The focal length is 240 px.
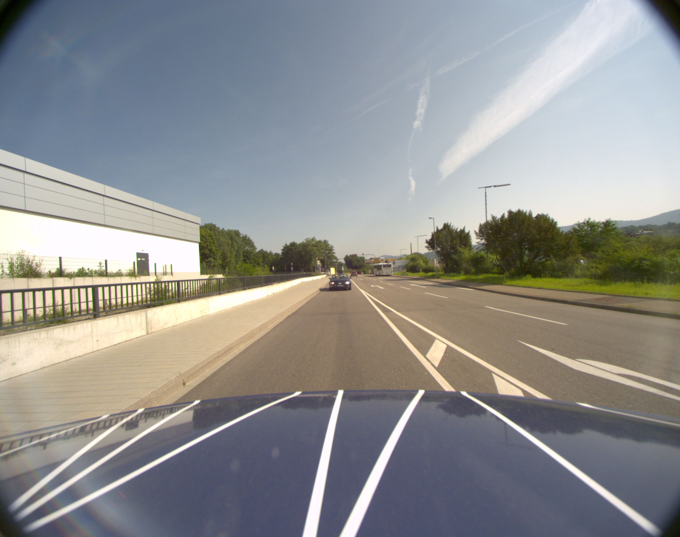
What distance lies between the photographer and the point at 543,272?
17.3m

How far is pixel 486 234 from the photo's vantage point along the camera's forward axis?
22081 mm

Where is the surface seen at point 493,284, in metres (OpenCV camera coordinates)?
(11.54, 1.00, 18.06)

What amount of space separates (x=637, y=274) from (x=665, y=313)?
7282mm

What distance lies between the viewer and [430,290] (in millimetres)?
18603

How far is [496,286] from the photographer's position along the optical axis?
16.9m

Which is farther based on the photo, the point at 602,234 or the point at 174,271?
the point at 602,234

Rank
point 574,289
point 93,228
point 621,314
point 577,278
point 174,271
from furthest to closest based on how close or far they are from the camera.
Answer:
point 174,271 → point 93,228 → point 577,278 → point 574,289 → point 621,314

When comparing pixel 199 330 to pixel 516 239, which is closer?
pixel 199 330

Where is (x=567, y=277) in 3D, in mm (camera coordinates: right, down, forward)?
(15460, 399, 16353)

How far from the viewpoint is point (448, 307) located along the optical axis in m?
10.0

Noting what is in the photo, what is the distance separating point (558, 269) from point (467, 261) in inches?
521

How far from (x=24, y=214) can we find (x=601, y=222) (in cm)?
5925

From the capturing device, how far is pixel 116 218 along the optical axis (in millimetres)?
18396

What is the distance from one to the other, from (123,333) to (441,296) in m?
14.2

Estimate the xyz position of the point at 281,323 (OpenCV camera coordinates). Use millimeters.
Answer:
(-1997, 1749, 8029)

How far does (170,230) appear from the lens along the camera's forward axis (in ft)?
78.3

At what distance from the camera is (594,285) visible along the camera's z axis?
12.3 metres

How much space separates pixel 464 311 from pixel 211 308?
9.53 meters

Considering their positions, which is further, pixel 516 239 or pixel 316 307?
pixel 516 239

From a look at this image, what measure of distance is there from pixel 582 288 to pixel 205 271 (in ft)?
114

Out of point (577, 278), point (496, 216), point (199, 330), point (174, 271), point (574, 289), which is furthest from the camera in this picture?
point (174, 271)

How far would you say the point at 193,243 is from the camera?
2738cm
